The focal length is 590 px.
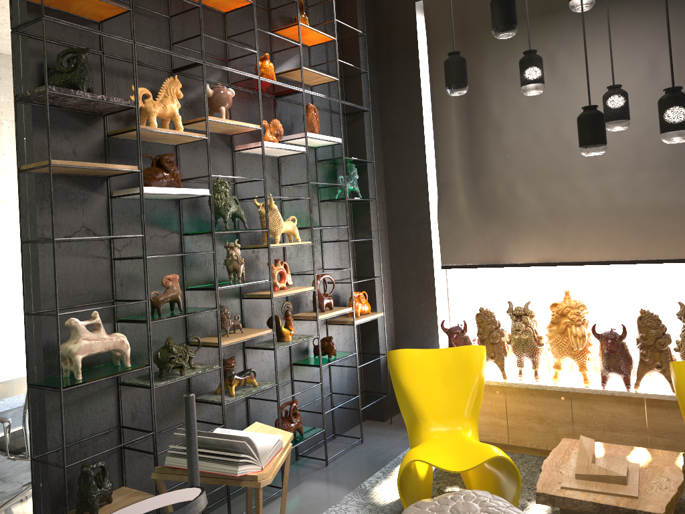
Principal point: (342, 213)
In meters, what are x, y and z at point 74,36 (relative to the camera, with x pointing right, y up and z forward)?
(-1.41, 0.93, 3.12)

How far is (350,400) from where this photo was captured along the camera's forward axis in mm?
4579

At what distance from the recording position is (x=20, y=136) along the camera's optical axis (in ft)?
9.51

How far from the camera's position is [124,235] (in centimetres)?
296

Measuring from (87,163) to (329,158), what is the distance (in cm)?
252

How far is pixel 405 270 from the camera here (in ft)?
17.7

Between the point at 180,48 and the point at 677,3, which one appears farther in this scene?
the point at 677,3

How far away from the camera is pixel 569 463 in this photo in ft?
10.7

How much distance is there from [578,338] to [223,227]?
2.47 metres

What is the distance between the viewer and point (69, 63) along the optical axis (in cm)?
300

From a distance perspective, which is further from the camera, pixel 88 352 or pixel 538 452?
pixel 538 452

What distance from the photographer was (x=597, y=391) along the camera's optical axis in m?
3.91

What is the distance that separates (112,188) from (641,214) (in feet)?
11.9

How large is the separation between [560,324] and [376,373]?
181cm

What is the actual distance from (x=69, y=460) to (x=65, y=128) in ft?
5.44

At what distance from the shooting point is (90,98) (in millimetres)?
2858

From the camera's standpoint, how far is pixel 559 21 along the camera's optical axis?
4.65 m

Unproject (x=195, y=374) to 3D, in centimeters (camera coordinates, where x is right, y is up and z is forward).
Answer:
(-82, -89, 329)

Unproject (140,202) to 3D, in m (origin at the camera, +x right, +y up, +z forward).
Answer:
(-1.05, 0.06, 3.07)

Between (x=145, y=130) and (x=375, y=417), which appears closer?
(x=145, y=130)

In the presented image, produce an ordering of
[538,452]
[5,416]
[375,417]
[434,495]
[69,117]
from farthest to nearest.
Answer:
1. [375,417]
2. [538,452]
3. [434,495]
4. [69,117]
5. [5,416]

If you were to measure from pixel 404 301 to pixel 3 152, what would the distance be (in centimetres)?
354

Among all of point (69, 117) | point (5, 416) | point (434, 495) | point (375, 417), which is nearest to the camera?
point (5, 416)
